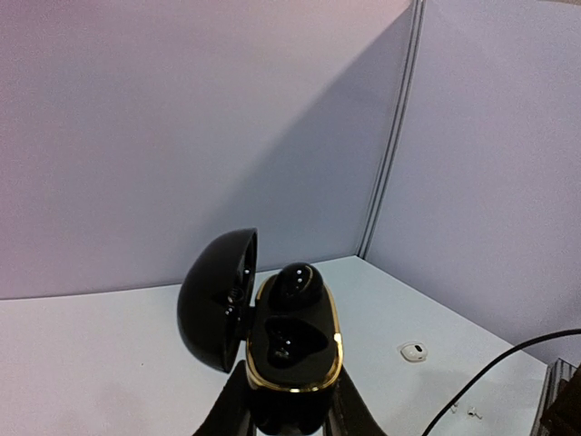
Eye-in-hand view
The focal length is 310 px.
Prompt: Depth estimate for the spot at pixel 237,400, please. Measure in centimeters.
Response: roughly 6.9 centimeters

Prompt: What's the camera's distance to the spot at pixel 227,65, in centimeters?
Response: roughly 54.2 centimeters

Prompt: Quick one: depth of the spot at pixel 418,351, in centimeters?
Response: roughly 53.2 centimeters

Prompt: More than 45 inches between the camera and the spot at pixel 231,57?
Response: no

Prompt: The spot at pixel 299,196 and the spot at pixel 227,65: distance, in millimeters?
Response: roughly 373 millimeters

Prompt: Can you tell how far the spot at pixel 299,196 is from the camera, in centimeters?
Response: roughly 78.6 centimeters

